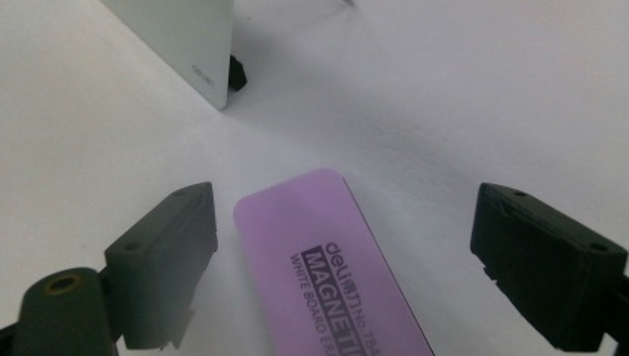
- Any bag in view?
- no
